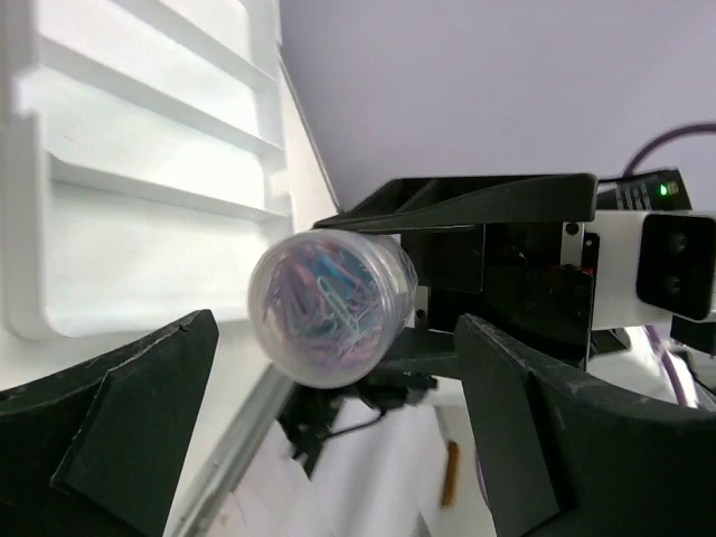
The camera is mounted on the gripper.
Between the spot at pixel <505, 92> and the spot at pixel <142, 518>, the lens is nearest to the spot at pixel <142, 518>.
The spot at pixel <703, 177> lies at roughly 22.6 in from the camera.
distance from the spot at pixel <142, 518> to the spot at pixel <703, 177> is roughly 28.4 in
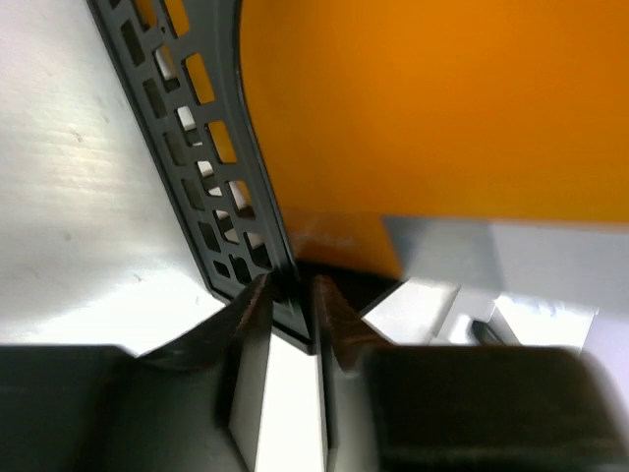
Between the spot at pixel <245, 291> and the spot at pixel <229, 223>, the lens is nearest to the spot at pixel <245, 291>.
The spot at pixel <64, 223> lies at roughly 6.4 in from the camera.
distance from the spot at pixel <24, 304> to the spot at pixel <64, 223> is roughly 1.4 in
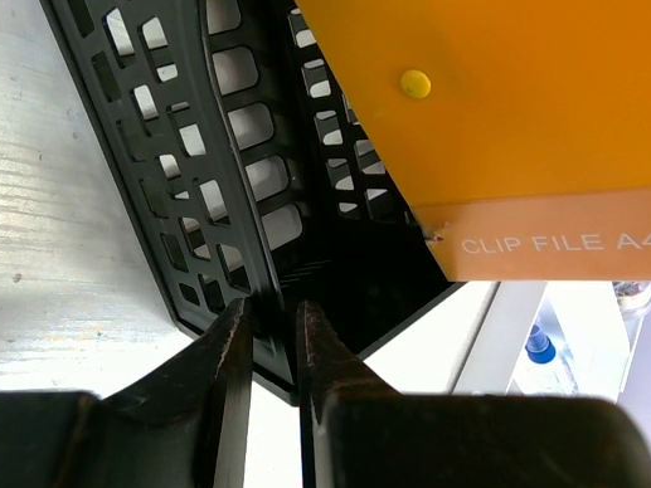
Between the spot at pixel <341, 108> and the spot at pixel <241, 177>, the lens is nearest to the spot at pixel <241, 177>.
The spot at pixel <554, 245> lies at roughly 5.7 in from the camera.
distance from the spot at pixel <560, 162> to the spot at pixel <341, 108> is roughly 4.7 in
